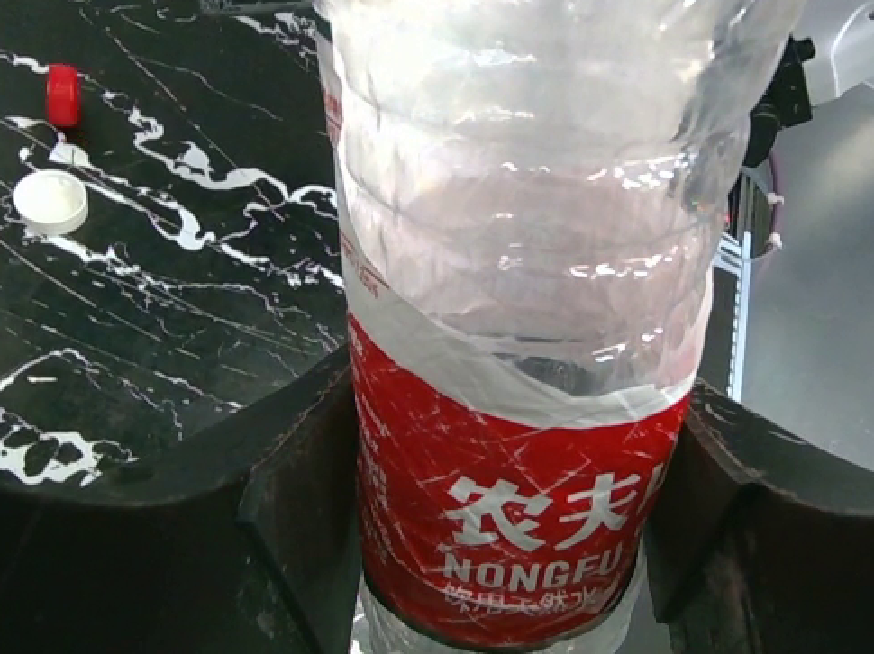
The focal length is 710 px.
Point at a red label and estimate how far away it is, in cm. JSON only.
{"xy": [503, 525], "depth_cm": 8.9}
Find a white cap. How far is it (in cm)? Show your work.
Pixel: (51, 200)
Edge pixels: (50, 170), (50, 235)
Span in pixels = 235 − 170 = 65 px
True span ≈ 3.4 cm
Distance = focal length × true span / span in pixels = 710 × 3.4 / 65 = 37.1 cm
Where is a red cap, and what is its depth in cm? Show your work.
Pixel: (63, 83)
Edge pixels: (63, 65), (63, 127)
Span in pixels = 127 − 65 = 62 px
True span ≈ 3.3 cm
Distance = focal length × true span / span in pixels = 710 × 3.3 / 62 = 37.8 cm
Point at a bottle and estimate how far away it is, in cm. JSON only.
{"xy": [559, 2], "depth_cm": 6.6}
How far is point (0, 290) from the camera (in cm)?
33.0
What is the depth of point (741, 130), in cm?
7.8
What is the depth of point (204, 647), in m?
0.07
